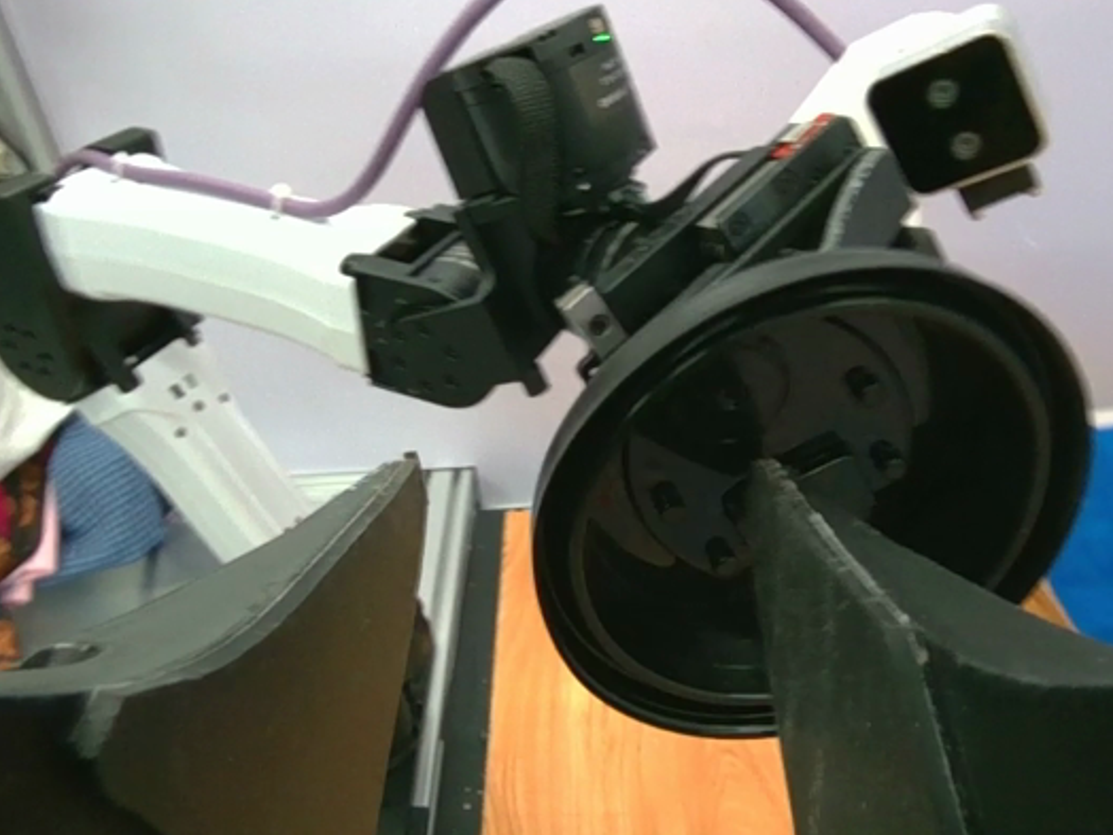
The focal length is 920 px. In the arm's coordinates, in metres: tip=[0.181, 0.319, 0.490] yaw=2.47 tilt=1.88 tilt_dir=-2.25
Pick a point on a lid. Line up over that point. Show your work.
Lid: pixel (946, 409)
Where the gripper would land: (582, 488)
Gap right in the picture ≈ 0.061 m
Gap up in the picture ≈ 0.009 m
Picture right, in the arm's axes = (cos(yaw), sin(yaw)) = (cos(2.47), sin(2.47)) = (-0.783, 0.622)
Picture up, in the arm's axes = (-sin(yaw), cos(yaw)) = (-0.622, -0.783)
Move = gap right * picture right + gap up * picture up = 0.061 * (-0.783, 0.622) + 0.009 * (-0.622, -0.783) = (-0.053, 0.031) m
Target = tip + move = (0.181, 0.319) + (-0.053, 0.031) = (0.128, 0.350) m
Distance to move = sqrt((-0.053)^2 + 0.031^2) = 0.061 m
Lined up to begin with (within 0.02 m)? 0.061 >= 0.02, so no
